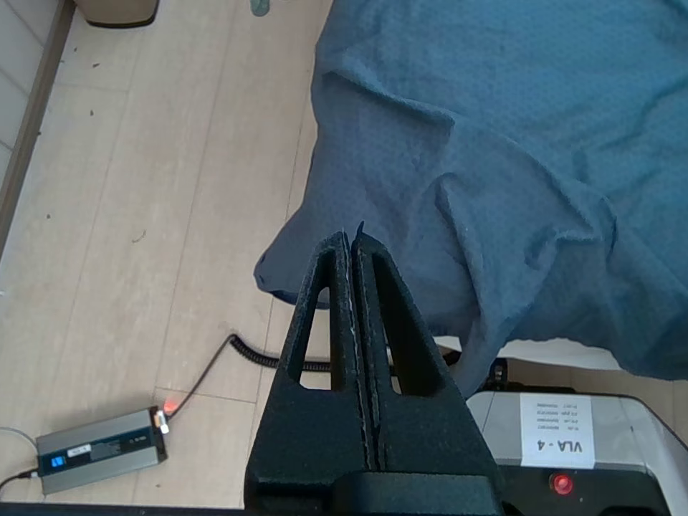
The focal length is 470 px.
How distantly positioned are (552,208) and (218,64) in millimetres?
652

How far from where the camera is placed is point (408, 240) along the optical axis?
0.38m

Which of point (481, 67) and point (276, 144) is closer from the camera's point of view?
point (481, 67)

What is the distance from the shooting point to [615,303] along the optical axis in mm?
409

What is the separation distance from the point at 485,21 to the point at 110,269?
666 mm

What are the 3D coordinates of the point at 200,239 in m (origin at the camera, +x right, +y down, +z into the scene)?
(-0.248, -0.034, 0.784)

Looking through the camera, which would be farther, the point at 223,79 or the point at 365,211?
the point at 223,79

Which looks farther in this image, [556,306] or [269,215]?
[269,215]

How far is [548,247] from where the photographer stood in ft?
1.26

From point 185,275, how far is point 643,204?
2.104 feet

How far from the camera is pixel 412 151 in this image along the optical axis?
36.0 centimetres

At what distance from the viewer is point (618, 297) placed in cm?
40.8

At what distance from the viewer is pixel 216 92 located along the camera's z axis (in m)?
0.81

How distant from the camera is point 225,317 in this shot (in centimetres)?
77.5

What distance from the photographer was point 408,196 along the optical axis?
1.208 feet

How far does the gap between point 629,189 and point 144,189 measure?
697 millimetres

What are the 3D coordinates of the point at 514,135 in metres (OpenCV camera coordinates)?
(0.133, -0.097, 0.377)
